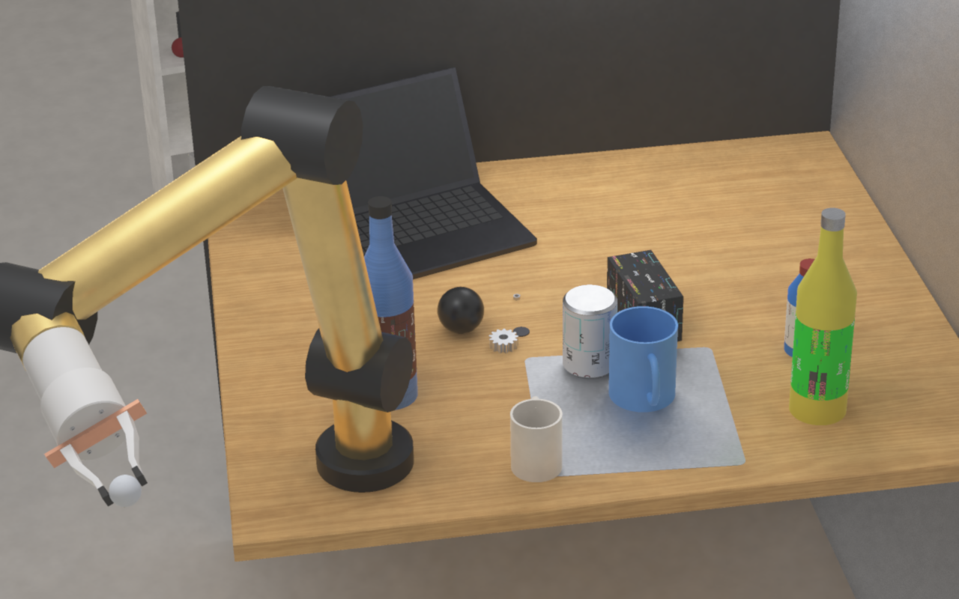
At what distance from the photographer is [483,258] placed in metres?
3.133

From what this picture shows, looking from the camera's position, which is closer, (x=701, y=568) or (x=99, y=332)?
(x=701, y=568)

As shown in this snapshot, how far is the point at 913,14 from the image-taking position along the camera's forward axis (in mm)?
2996

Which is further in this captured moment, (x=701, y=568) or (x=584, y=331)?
(x=701, y=568)

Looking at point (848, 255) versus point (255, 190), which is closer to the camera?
point (255, 190)

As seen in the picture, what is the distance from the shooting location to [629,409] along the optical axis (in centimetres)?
280.2

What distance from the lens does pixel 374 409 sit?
2.628 metres

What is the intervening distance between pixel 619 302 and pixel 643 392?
0.227 meters

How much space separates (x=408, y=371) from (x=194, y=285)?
190.3 centimetres

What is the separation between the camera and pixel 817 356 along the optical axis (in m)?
2.710

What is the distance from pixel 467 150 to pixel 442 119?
6.4 cm

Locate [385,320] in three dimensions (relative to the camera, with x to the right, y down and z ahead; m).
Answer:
(-0.123, 0.027, 2.737)

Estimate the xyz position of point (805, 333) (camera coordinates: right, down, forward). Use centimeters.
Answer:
(42.1, 4.4, 270.4)

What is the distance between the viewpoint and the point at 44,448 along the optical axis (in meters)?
3.993

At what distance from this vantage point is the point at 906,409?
110.02 inches

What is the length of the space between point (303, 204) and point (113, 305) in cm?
211.8

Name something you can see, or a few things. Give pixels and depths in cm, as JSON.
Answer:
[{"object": "gear", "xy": [503, 341], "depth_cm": 292.5}, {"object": "ball", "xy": [125, 490], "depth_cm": 211.6}]

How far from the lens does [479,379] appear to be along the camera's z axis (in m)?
2.874
